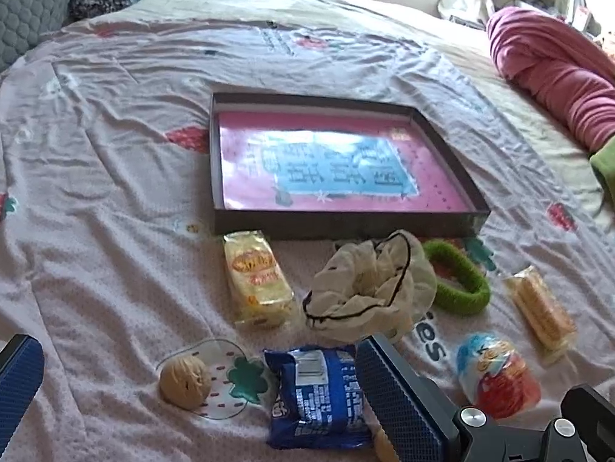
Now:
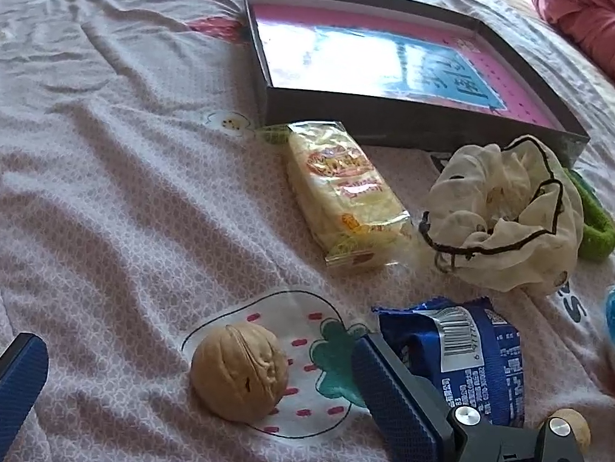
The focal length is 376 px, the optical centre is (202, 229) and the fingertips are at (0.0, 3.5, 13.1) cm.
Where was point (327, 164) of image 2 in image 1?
[245, 263]
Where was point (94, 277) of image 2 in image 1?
[107, 330]
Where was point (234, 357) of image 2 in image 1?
[179, 371]
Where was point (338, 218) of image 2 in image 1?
[246, 298]
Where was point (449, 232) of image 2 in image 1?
[319, 305]
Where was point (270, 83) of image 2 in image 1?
[217, 204]
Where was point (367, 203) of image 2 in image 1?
[266, 288]
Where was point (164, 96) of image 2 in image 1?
[148, 207]
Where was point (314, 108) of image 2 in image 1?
[247, 220]
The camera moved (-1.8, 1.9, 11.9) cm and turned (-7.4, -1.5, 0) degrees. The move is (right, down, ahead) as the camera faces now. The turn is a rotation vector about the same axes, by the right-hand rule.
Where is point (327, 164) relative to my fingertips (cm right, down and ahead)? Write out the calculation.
Same point in image 1: (245, 263)
Lens distortion: too large to triangulate
Depth ≈ 16.6 cm
Right of the camera ≈ 5.8 cm
Down from the camera ≈ -3.0 cm
From the fingertips = (right, down, depth) − fingertips = (5.8, -3.0, 16.6) − (0.0, 3.5, 13.1) = (5.8, -6.5, 3.5) cm
Would closing now pinch that exact spot? no
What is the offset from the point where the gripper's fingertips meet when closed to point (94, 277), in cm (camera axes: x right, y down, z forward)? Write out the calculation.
Same point in image 1: (107, 330)
Lens distortion: too large to triangulate
Depth ≈ 14.7 cm
Right of the camera ≈ -4.4 cm
Down from the camera ≈ 2.0 cm
From the fingertips = (right, down, depth) − fingertips = (-4.4, 2.0, 14.7) − (0.0, 3.5, 13.1) = (-4.4, -1.5, 1.6) cm
Would closing now pinch that exact spot? no
